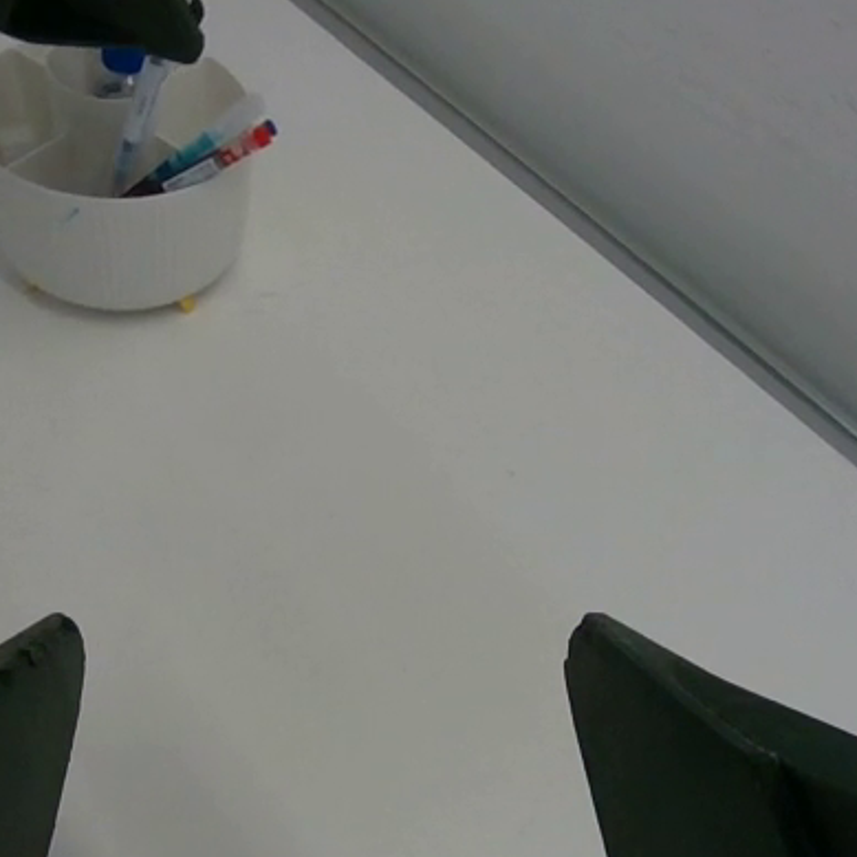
The approach-axis offset between the TCP and the white container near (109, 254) is 12 in.
The TCP must translate sideways to align with the white container, by 4 in left.
